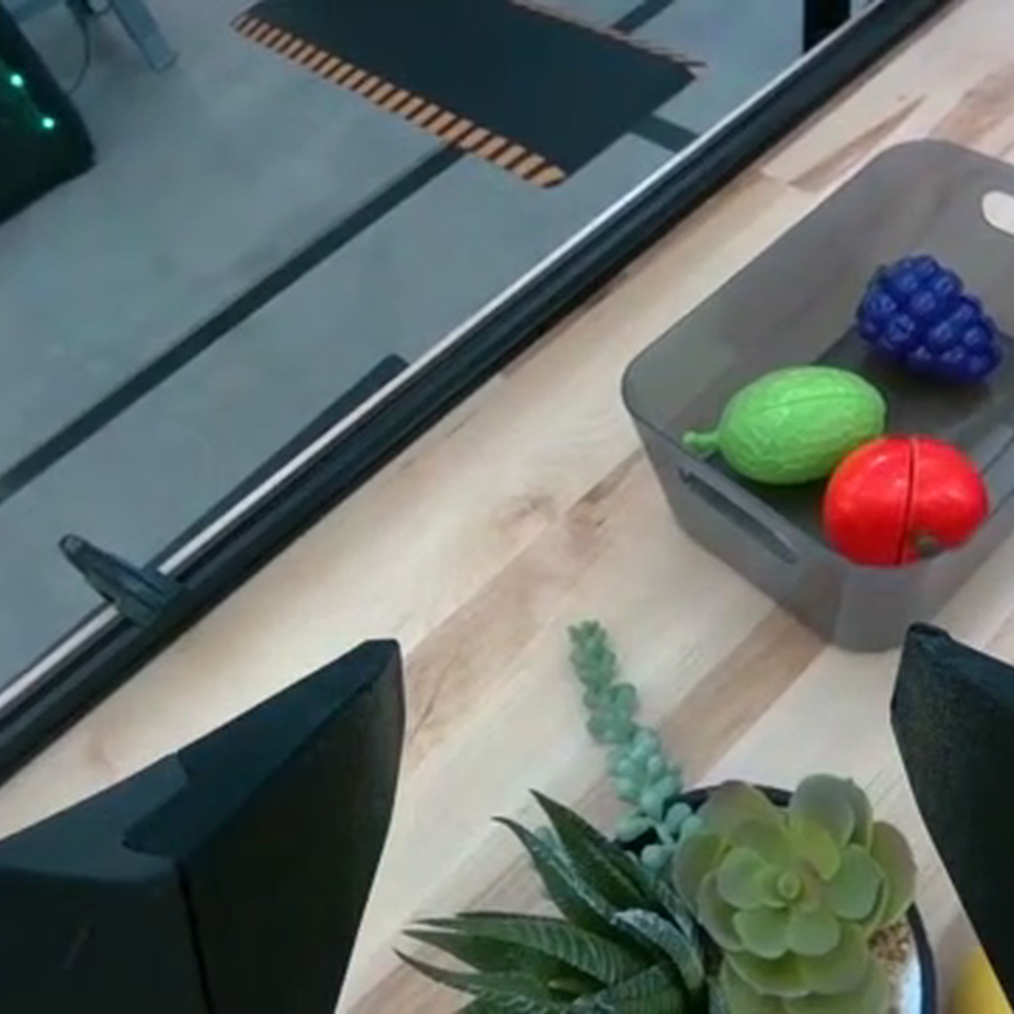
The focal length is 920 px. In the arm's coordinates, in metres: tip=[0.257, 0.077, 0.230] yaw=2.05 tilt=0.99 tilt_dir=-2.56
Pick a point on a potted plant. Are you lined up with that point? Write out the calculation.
Potted plant: pixel (745, 902)
Where the gripper would land if it went straight down: (694, 948)
Error right in the image: about 0.015 m
Error up in the image: about 0.013 m
Image right, in the arm's axes = (cos(yaw), sin(yaw)) = (cos(2.05), sin(2.05)) = (-0.461, 0.887)
Image up, in the arm's axes = (-sin(yaw), cos(yaw)) = (-0.887, -0.461)
Move = error right * image right + error up * image up = 0.015 * (-0.461, 0.887) + 0.013 * (-0.887, -0.461) = (-0.018, 0.007) m
Goal = tip + move = (0.257, 0.077) + (-0.018, 0.007) = (0.239, 0.084) m
Distance to move = sqrt((-0.018)^2 + 0.007^2) = 0.019 m
Lined up (within 0.02 m)? 0.019 < 0.02, so yes
